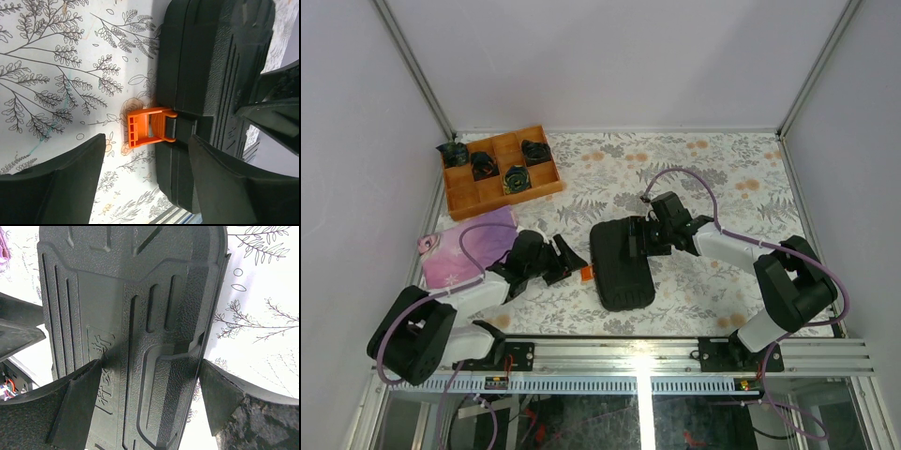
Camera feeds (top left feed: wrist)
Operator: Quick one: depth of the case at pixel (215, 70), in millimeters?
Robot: 147 mm, roughly.
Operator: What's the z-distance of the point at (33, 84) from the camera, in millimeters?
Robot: About 111 mm.
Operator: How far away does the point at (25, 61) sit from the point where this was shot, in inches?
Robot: 4.2 in.
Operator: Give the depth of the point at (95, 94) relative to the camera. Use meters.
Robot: Depth: 0.144 m.
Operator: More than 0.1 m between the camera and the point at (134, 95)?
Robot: yep
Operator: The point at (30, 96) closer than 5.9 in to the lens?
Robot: yep
